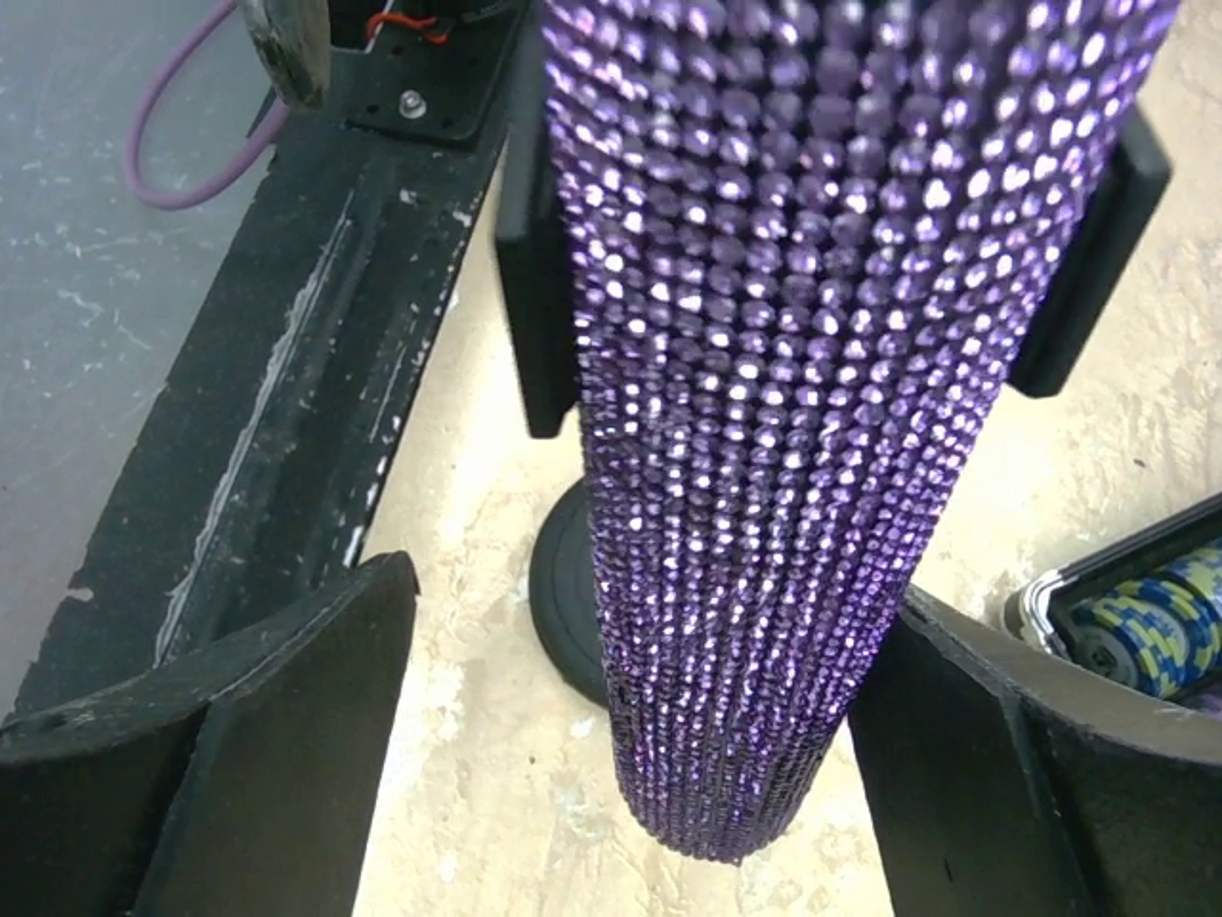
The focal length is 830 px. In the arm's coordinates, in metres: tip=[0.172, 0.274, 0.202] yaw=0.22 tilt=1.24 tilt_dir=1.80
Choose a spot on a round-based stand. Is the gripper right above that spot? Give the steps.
Round-based stand: at (560, 554)
Where the gripper would land: (613, 616)
Error right in the image ≈ -0.027 m
Error up in the image ≈ 0.070 m
Image right, in the arm's axes = (cos(yaw), sin(yaw)) = (cos(0.22), sin(0.22)) = (0.976, 0.218)
Image up, in the arm's axes = (-sin(yaw), cos(yaw)) = (-0.218, 0.976)
Move = error right × image right + error up × image up = -0.027 × (0.976, 0.218) + 0.070 × (-0.218, 0.976) = (-0.042, 0.062) m
New position = tip + move = (0.172, 0.274) + (-0.042, 0.062) = (0.130, 0.336) m
Length of the move = √((-0.042)² + 0.062²) = 0.075 m
Lined up (within 0.02 m)? 0.075 ≥ 0.02, so no
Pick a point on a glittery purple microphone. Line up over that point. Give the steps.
Glittery purple microphone: at (831, 157)
Where the gripper would land: (613, 616)
Error right in the image ≈ 0.016 m
Error up in the image ≈ 0.000 m
Image right, in the arm's axes = (cos(yaw), sin(yaw)) = (cos(0.22), sin(0.22)) = (0.976, 0.218)
Image up, in the arm's axes = (-sin(yaw), cos(yaw)) = (-0.218, 0.976)
Move = error right × image right + error up × image up = 0.016 × (0.976, 0.218) + 0.000 × (-0.218, 0.976) = (0.016, 0.003) m
New position = tip + move = (0.172, 0.274) + (0.016, 0.003) = (0.188, 0.277) m
Length of the move = √(0.016² + 0.003²) = 0.016 m
Lined up before the move (within 0.02 m)? 0.016 < 0.02, so yes
